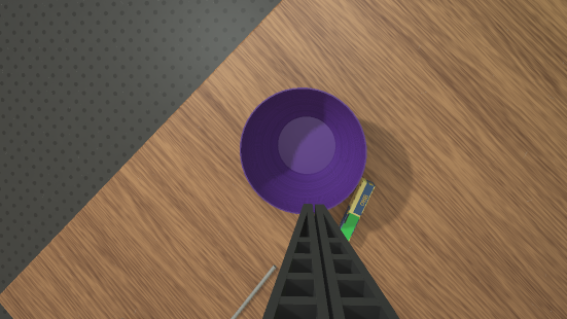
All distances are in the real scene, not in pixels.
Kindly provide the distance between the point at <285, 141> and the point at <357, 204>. About 4.0 in
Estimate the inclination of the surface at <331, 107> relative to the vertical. About 28°
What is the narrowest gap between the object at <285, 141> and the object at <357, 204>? About 0.9 in
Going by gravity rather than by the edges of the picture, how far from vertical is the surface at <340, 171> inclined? About 33°
